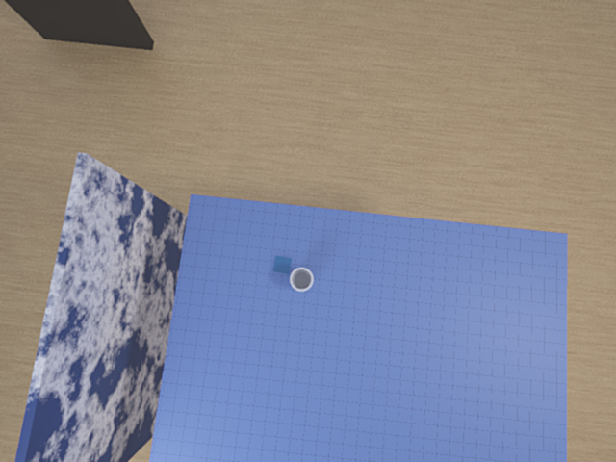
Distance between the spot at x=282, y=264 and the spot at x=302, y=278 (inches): 2.8
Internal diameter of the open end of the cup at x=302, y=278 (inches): 2.1
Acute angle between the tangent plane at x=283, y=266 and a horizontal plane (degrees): 0
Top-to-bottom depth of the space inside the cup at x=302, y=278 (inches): 2.2
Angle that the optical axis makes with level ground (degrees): 81
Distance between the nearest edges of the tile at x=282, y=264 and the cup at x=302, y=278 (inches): 0.5
